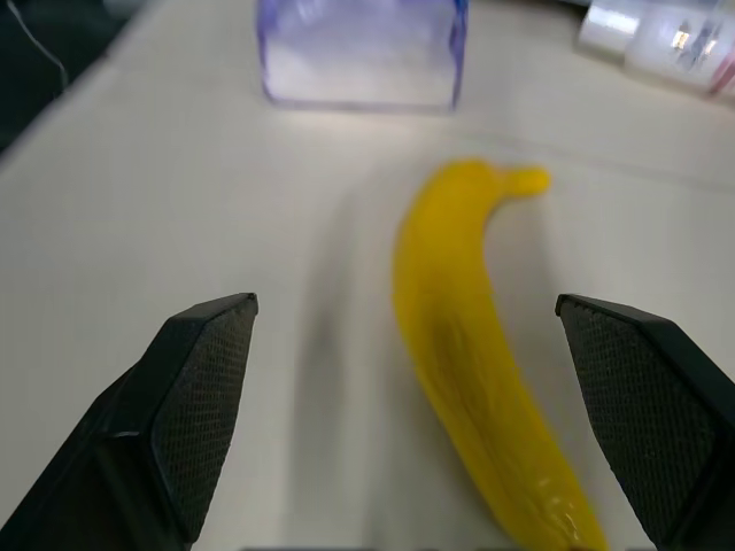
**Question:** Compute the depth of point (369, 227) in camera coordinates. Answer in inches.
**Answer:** 7.9in

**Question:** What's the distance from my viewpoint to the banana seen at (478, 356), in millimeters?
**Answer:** 145mm

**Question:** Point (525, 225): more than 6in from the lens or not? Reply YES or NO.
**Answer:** YES

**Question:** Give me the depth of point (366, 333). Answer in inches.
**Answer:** 6.6in

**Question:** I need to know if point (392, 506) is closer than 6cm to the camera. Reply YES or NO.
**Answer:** NO

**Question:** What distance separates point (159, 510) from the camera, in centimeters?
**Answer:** 6.3cm

